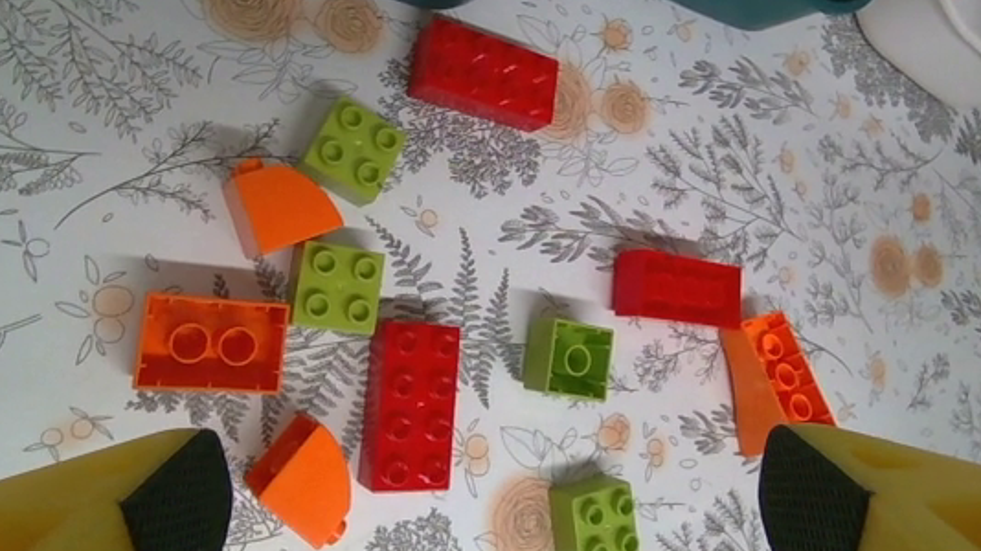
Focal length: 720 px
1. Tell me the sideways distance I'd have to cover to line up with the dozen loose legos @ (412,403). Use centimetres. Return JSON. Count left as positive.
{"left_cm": 2.8}
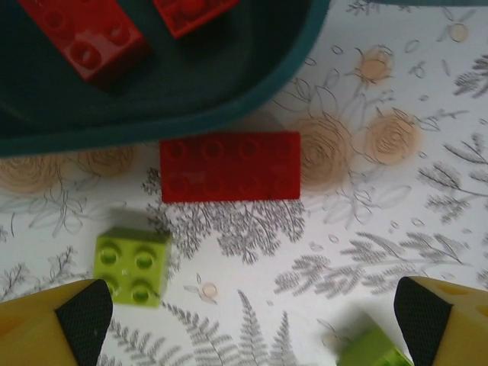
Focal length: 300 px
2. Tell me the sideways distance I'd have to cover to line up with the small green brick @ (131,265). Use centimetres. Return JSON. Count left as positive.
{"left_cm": 5.5}
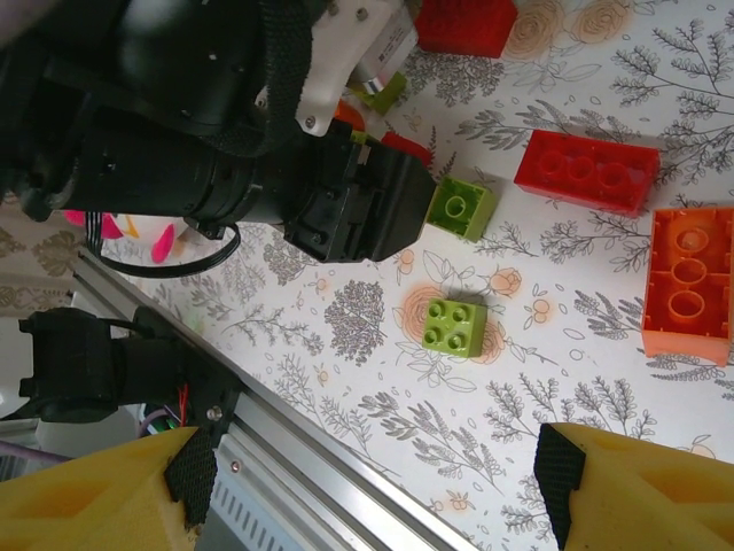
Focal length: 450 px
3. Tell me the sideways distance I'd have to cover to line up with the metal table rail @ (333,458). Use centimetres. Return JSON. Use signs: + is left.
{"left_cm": 2.8}
